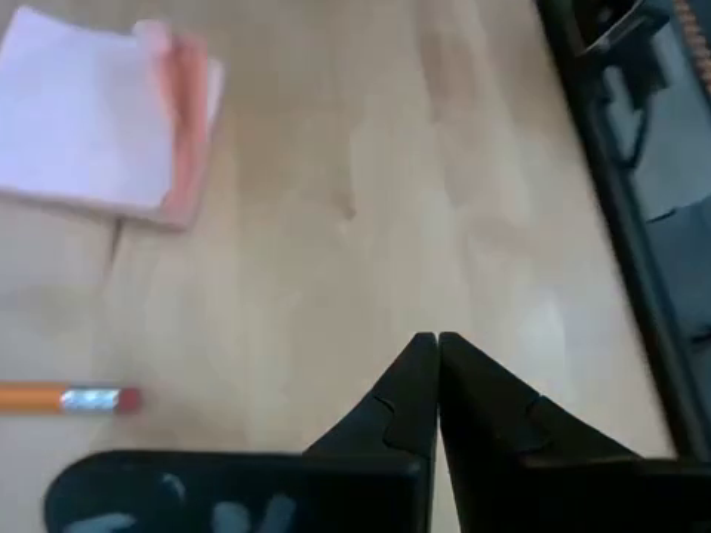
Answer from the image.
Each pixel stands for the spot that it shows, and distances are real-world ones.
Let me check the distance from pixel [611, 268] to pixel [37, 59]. 270 mm.
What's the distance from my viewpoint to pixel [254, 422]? 164 mm.
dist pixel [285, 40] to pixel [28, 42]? 103 mm.
